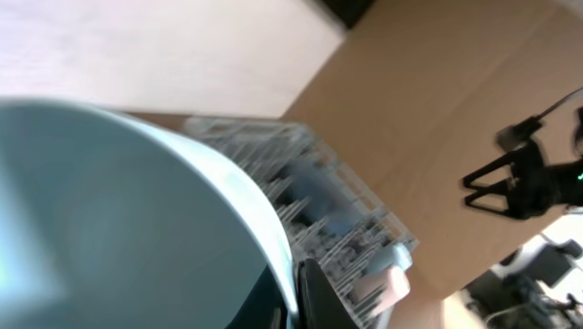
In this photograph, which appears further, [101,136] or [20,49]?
[20,49]

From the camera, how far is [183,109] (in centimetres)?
72.6

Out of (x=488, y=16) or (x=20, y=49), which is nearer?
(x=20, y=49)

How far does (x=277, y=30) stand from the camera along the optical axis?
76.9 cm

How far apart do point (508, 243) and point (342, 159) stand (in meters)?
0.550

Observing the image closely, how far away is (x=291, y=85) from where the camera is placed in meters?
1.026

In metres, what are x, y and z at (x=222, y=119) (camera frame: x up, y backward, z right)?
(0.088, -0.617, -0.136)

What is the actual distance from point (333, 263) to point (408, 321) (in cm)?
24.2

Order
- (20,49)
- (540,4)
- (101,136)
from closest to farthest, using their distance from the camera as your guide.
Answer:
(101,136) → (20,49) → (540,4)

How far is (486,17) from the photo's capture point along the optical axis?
854 millimetres

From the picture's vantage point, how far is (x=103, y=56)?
48.9 centimetres

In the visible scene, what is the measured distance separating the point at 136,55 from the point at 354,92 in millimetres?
691

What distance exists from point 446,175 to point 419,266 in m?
0.306

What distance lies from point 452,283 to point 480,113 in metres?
0.525

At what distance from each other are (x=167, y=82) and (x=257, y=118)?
421 millimetres

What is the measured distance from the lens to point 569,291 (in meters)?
1.988

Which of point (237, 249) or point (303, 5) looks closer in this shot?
point (237, 249)

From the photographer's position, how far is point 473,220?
0.934m

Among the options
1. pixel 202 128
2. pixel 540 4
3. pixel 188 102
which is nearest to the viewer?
pixel 202 128

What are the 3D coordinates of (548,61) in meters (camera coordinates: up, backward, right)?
(0.270, -0.812, 0.675)

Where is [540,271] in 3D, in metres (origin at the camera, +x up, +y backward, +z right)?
(-0.720, -2.096, 1.685)

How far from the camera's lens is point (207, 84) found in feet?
2.369

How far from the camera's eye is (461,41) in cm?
88.7
